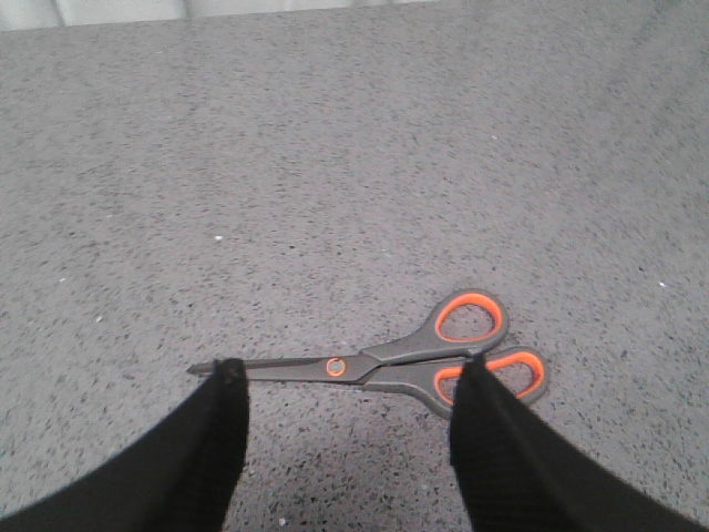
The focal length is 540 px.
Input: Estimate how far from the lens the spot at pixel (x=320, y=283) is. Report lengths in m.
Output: 0.347 m
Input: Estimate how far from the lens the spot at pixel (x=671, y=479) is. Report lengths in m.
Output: 0.292 m
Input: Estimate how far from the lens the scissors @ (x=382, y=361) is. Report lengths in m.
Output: 0.311 m
